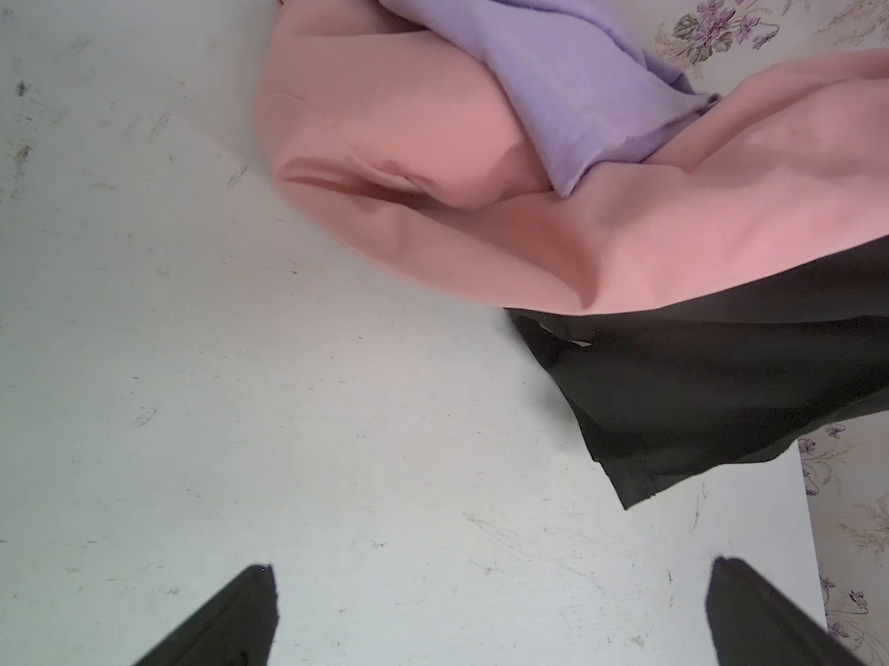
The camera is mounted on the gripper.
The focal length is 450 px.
- For the lilac-purple garment at x=604, y=102 to end up at the salmon-pink garment at x=860, y=143, does it shift right or left?
[a] right [b] left
- a
- Along the gripper's pointing axis, does a displacement of 3.4 inches bring the fingertips beyond the plane level with the salmon-pink garment at x=860, y=143?
[a] Yes [b] No
- b
